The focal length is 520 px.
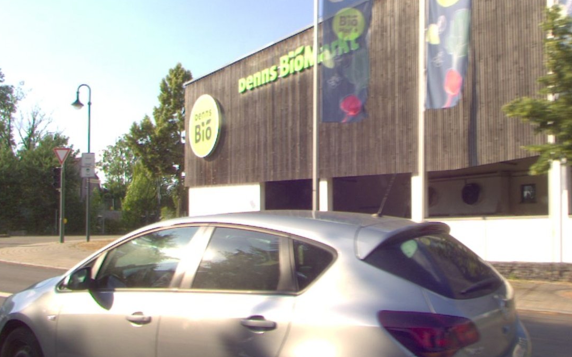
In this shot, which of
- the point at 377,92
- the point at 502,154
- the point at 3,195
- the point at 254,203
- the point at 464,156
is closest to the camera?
the point at 502,154

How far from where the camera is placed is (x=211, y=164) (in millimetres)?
26666

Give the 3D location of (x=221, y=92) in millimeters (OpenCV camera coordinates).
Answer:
(-3110, -4060, 26199)

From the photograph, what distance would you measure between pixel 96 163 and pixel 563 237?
19.1m

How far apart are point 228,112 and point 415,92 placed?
11672mm

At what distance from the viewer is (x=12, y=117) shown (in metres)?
73.0

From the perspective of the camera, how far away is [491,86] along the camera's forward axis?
45.7 ft

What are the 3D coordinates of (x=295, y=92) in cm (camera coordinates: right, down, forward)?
(43, -337, 2125)

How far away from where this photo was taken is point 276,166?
22120mm

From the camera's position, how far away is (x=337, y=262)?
2747 millimetres

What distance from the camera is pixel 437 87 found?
1238 cm

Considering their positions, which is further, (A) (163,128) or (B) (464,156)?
(A) (163,128)

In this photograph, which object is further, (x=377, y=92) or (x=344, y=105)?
(x=377, y=92)

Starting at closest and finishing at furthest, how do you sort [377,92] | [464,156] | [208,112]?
[464,156], [377,92], [208,112]

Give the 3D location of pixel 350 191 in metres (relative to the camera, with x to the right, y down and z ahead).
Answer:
(3.51, 0.65, 27.48)

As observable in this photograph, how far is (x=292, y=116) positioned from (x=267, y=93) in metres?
2.30

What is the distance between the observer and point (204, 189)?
90.0 ft

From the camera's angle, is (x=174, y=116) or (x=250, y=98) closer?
(x=250, y=98)

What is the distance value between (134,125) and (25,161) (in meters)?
17.5

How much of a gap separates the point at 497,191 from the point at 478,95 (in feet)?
21.8

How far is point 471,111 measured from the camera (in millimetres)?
14349

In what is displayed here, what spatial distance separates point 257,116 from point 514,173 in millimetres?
11208

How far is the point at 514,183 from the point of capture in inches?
780
